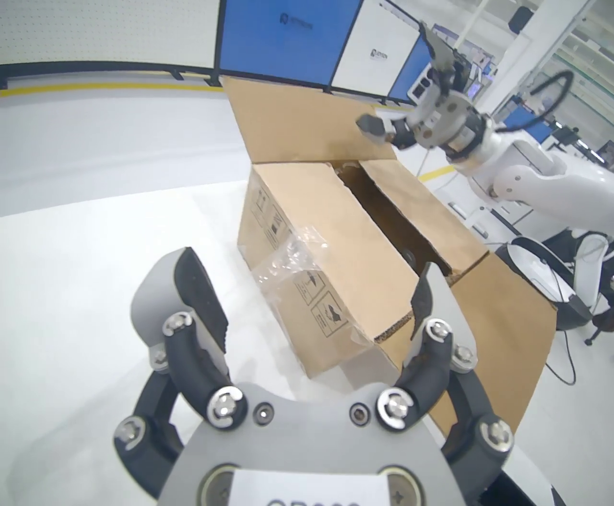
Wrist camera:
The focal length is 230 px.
> Please tell me whether point (484, 229) or point (90, 159) is farther from the camera.
point (484, 229)
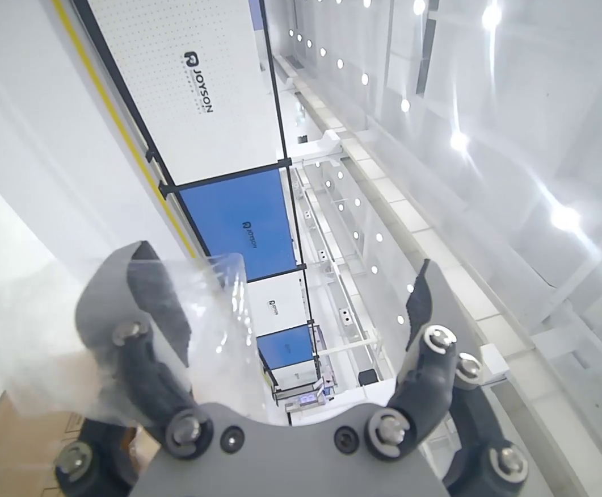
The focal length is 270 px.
> Please tell me whether point (408, 82) or point (144, 220) is farther from the camera.
point (408, 82)
